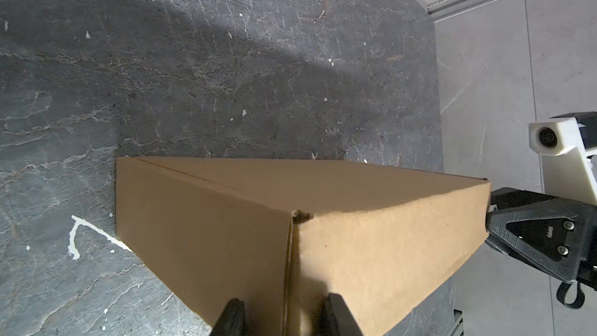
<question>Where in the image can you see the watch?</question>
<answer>Not in frame</answer>
